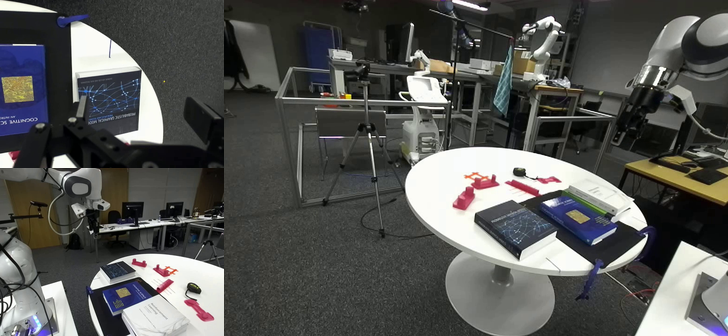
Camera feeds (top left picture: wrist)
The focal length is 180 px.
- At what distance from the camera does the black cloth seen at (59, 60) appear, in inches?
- 20.1 in.
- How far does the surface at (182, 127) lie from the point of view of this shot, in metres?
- 1.945 m.
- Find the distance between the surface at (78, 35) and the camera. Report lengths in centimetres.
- 50.3 cm.
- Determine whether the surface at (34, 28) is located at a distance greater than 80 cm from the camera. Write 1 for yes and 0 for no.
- 0
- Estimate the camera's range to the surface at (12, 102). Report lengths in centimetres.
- 47.0 cm.
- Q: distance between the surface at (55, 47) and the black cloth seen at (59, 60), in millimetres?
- 40 mm.
